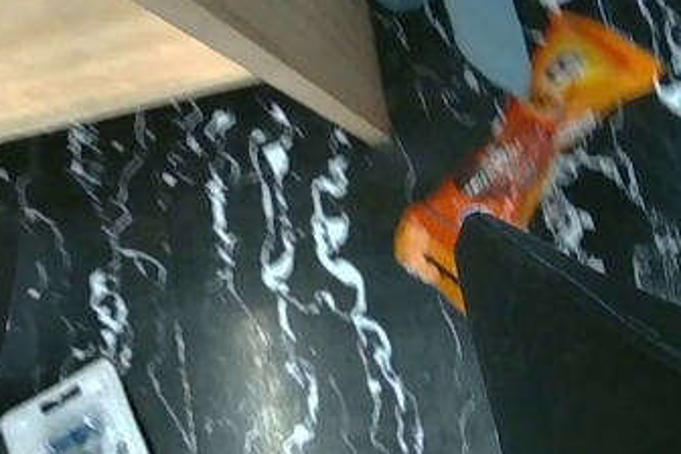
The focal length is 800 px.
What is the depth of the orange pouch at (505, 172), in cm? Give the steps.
True span ≈ 17.7 cm
Edges: (420, 278), (619, 32)
Span in pixels = √((619 - 420)² + (278 - 32)²) = 316 px
Distance from the camera = focal length · true span / span in pixels = 800 · 17.7 / 316 = 44.8 cm
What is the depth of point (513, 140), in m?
0.434
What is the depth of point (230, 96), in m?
0.549
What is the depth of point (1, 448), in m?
0.576
